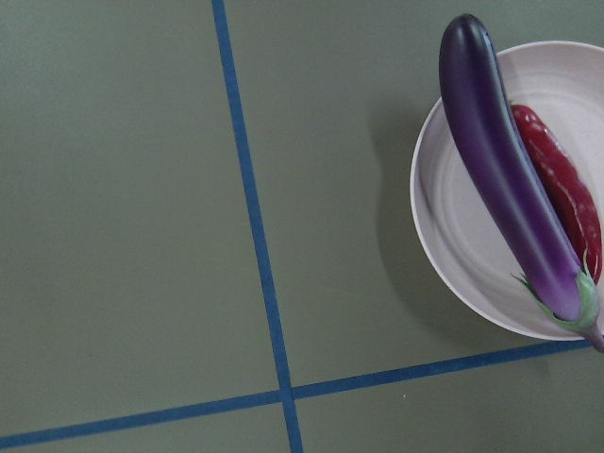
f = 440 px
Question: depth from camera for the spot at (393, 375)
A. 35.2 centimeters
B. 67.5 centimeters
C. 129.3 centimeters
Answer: A.

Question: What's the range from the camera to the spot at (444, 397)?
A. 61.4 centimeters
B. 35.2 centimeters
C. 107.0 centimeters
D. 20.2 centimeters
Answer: B.

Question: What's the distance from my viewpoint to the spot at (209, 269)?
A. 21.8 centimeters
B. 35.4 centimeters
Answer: B.

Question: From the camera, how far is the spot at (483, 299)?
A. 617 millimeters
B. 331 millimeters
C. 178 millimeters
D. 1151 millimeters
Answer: B.

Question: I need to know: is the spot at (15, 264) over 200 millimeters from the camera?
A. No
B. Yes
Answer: B.

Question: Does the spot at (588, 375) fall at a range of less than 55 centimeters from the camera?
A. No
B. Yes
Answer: B.

